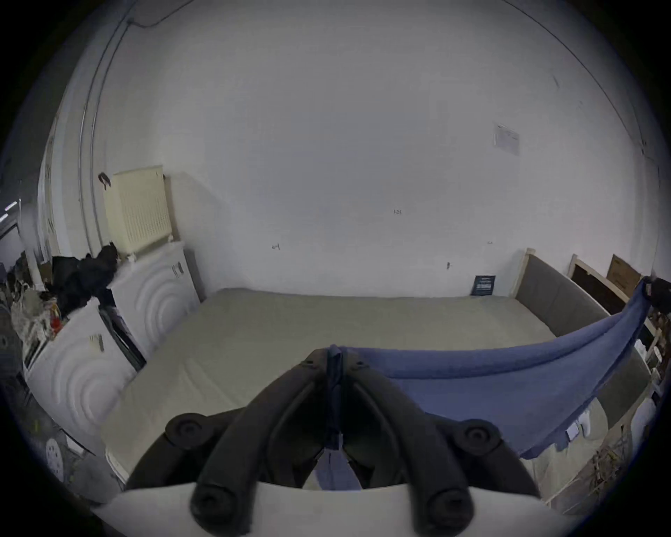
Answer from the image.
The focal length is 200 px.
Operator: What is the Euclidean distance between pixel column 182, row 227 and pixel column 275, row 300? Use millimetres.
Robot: approx. 816 mm
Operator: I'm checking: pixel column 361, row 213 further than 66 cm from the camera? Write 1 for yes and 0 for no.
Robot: 1
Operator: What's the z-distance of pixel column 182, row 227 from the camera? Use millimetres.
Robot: approx. 1038 mm
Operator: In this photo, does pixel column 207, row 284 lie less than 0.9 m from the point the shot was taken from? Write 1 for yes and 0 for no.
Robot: 0
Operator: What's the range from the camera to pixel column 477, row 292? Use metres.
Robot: approx. 1.063 m
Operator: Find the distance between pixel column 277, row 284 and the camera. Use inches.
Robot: approx. 45.2 in
